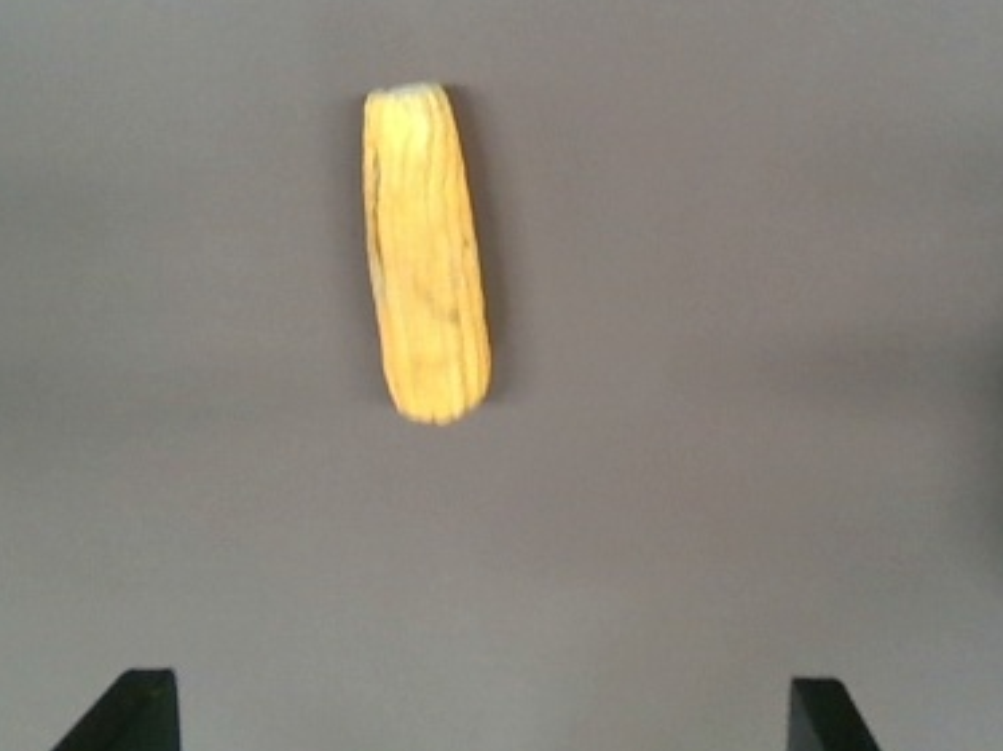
Measure the corn at pixel [422, 253] for me, longest side. Report lengths in cm. Roughly is fine. Answer in JSON.
=> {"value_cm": 15}
Determine whether the corn at pixel [422, 253] is wider than 7.8 centimetres. Answer in JSON.
=> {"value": false}
Where along the depth axis is the corn at pixel [422, 253], counting from the camera in cm? Roughly is fine. Answer in JSON.
=> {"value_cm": 46}
